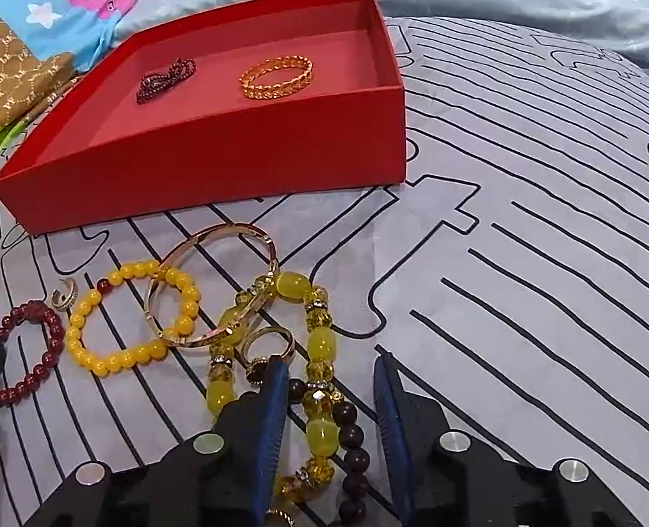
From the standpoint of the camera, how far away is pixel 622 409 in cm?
10.1

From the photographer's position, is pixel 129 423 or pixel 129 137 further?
pixel 129 137

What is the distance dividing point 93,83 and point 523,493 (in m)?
0.38

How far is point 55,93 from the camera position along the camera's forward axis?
1.323 feet

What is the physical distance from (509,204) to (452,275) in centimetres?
5.0

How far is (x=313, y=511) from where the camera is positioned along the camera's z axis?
10.4 centimetres

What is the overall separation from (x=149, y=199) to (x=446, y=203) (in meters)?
0.15

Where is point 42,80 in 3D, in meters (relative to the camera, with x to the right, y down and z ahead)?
(-0.361, -0.236, 0.372)

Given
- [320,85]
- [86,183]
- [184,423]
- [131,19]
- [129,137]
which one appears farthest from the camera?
[131,19]

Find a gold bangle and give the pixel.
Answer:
(228, 231)

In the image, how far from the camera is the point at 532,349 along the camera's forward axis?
0.12 metres

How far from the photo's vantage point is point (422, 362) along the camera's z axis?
129mm

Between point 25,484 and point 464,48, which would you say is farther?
point 464,48

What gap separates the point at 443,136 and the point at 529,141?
0.05 m

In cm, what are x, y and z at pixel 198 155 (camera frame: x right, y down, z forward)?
(-5.6, -4.8, 16.7)

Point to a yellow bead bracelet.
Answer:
(106, 359)

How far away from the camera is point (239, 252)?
0.17 metres

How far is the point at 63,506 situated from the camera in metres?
0.05

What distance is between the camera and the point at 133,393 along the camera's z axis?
0.14m
